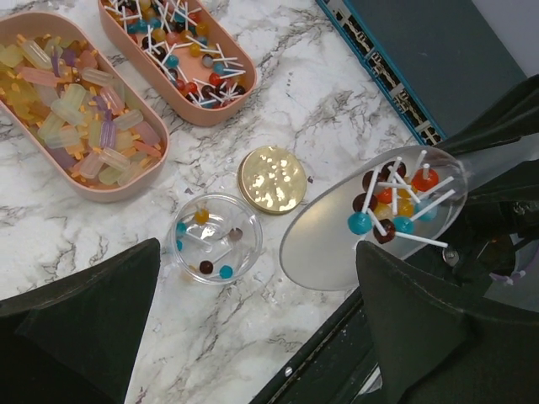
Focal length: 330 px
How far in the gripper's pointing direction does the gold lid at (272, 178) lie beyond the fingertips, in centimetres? 19.3 cm
